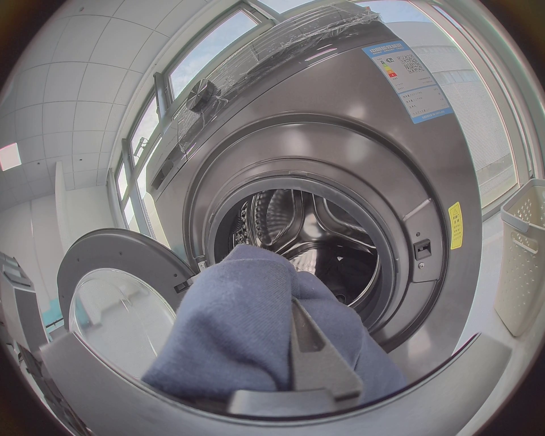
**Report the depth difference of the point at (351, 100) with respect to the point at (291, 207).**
-14.7 inches.

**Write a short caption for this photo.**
Loading laundry into a washing machine

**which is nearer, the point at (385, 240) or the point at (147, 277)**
The point at (385, 240).

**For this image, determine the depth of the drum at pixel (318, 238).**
18.4 inches.

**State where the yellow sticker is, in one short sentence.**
The yellow sticker is on the front of the washing machine, to the right of its opening.

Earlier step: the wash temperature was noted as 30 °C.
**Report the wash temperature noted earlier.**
The wash temperature noted earlier was 30 °C.

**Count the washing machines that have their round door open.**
One

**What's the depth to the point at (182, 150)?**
9.3 inches.

